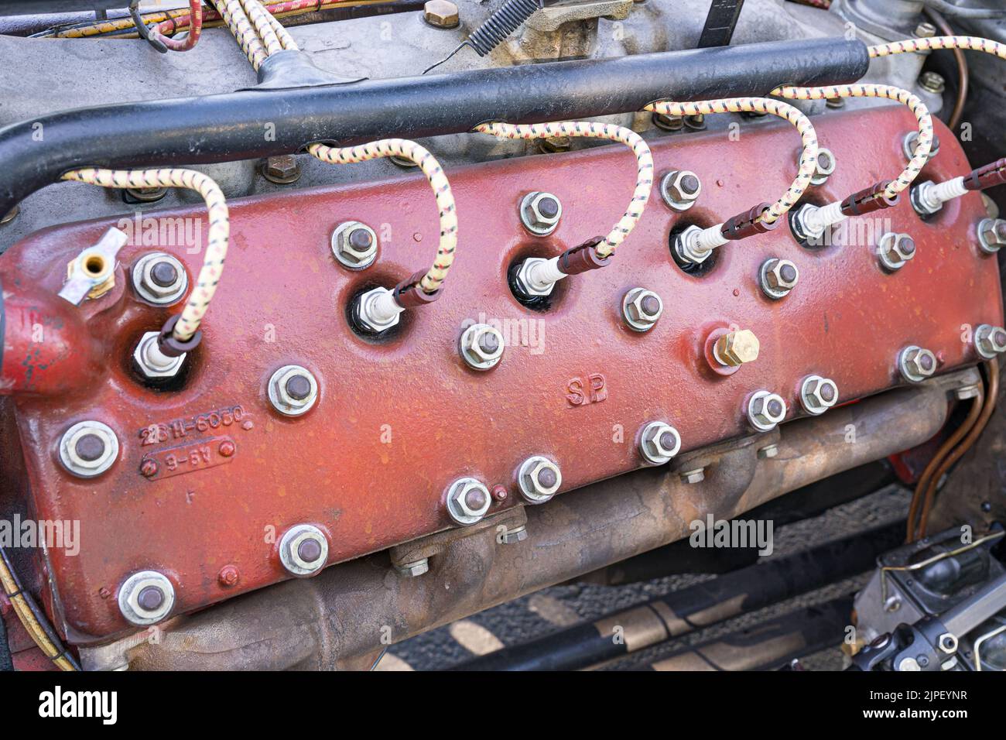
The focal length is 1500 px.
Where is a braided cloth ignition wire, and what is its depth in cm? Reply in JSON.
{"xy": [764, 210], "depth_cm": 75.9}
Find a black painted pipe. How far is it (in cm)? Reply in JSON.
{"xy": [694, 606], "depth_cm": 105.4}
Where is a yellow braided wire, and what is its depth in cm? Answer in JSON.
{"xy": [593, 133], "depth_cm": 72.9}
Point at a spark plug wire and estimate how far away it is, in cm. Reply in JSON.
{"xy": [213, 238], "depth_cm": 61.9}
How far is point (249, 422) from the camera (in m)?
0.683
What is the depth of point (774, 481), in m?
0.885
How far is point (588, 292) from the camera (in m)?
0.759
